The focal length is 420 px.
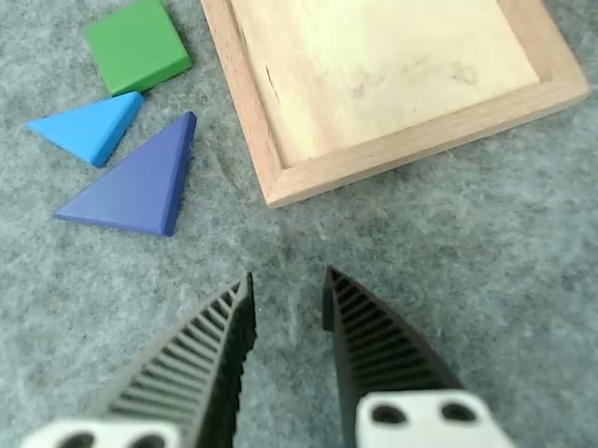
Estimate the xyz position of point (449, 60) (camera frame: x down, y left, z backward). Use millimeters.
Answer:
(-56, -52, -144)

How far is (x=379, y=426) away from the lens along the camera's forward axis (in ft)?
0.233

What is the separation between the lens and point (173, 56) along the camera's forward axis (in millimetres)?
156

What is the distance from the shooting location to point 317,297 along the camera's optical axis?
141 millimetres

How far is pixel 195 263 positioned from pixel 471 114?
10.5 cm

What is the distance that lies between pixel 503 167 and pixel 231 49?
0.103 metres

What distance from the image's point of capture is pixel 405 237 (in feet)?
0.459

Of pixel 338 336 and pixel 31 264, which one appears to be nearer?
pixel 338 336

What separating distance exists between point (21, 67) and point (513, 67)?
0.188 m

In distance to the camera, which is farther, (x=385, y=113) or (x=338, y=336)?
(x=385, y=113)

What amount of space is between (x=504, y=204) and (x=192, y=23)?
0.132 metres

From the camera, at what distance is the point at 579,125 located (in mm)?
137

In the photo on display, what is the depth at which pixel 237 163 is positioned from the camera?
15.3cm

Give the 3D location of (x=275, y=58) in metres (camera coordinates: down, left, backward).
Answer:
(-0.061, 0.008, -0.154)

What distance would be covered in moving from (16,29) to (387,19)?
0.497 feet

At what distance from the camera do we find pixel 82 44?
17.0 centimetres

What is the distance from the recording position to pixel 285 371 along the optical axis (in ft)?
0.455

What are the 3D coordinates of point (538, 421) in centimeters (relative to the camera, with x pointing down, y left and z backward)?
(5.9, -7.2, -12.6)

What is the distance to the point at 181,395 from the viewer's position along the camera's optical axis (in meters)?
0.083

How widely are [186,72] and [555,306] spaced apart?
15.1cm
